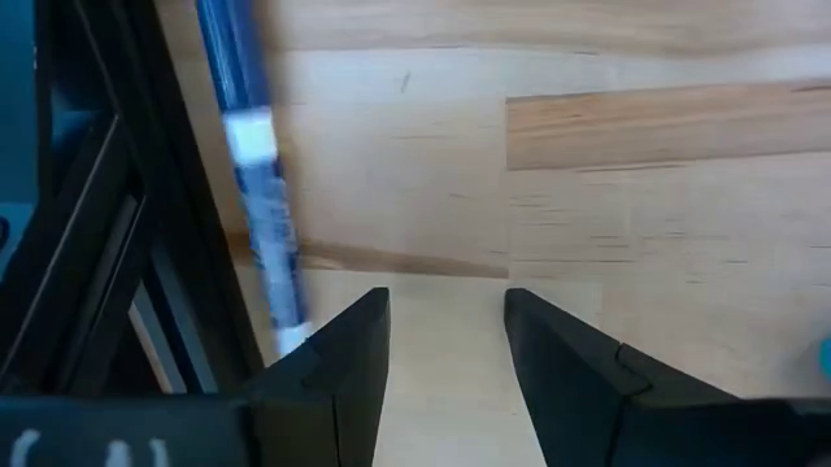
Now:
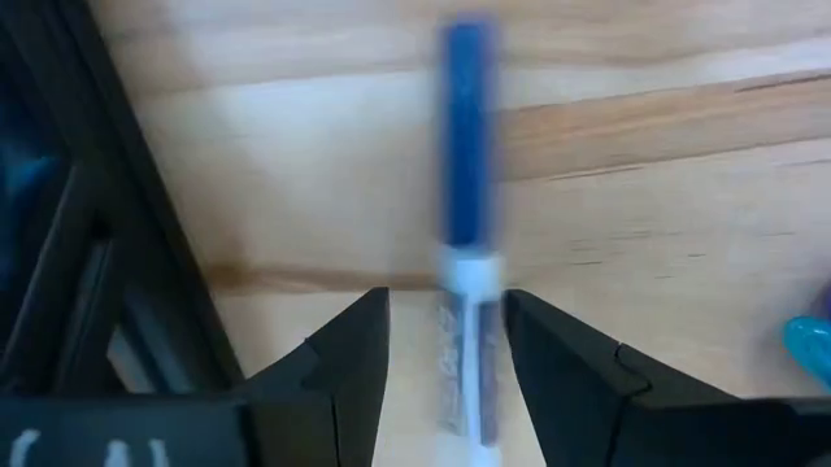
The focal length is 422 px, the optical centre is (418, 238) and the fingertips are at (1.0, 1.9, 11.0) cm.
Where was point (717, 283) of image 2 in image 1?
[759, 294]
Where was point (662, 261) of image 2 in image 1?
[698, 265]
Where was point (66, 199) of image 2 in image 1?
[101, 150]
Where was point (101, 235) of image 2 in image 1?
[133, 193]
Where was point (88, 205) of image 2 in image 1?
[126, 159]
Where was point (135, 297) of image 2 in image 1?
[161, 259]
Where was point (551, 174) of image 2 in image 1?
[584, 165]
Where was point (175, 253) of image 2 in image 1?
[204, 221]
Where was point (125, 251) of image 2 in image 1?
[155, 210]
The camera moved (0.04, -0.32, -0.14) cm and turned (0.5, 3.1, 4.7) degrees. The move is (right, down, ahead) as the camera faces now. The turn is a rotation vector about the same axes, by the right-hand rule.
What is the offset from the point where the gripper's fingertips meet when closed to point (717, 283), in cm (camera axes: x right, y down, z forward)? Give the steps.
Match in image 1: (759, 294)
Lens distortion: small
With the camera's turn undone = (759, 294) rotated by (-0.5, -3.1, -4.7) degrees = (726, 269)
Shift in y = 269 - 283 = -14 px
Pixels from centre = 269 - 238 = 31 px
Depth = (focal length * move down - pixels from centre * move ahead) / shift = (422 * (-0.32) - 31 * (-0.14)) / (-14) = (-135.04 - (-4.34)) / (-14) = -130.7 / (-14) = 9.3 cm
Right of the camera = (x - centre x) * depth / focal length = (717 - 418) * 9.3 / 422 = 6.6 cm
Down from the camera = (y - centre y) * depth / focal length = (283 - 238) * 9.3 / 422 = 1.0 cm
Offset = (right, down, depth) - fingertips = (6.6, 1.0, 9.3) - (1.0, 1.9, 11.0) = (5.6, -0.9, -1.7) cm
Between the fingers? no
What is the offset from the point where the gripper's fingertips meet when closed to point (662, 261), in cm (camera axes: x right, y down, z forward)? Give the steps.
Match in image 1: (698, 265)
Lens distortion: small, but the shift is too small to rely on once the turn is undone
Depth ≈ 9.8 cm
Right of the camera = (x - centre x) * depth / focal length = (662 - 418) * 9.8 / 422 = 5.7 cm
Down from the camera = (y - centre y) * depth / focal length = (261 - 238) * 9.8 / 422 = 0.5 cm
Offset = (right, down, depth) - fingertips = (5.7, 0.5, 9.8) - (1.0, 1.9, 11.0) = (4.7, -1.4, -1.2) cm
Between the fingers? maybe
